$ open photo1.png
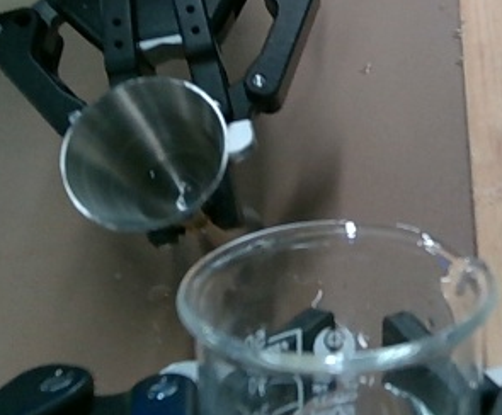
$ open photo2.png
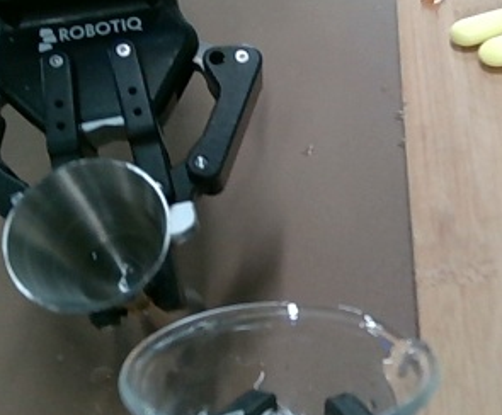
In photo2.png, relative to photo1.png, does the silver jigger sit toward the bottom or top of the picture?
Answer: bottom
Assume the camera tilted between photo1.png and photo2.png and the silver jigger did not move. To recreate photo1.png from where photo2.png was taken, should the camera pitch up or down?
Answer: down
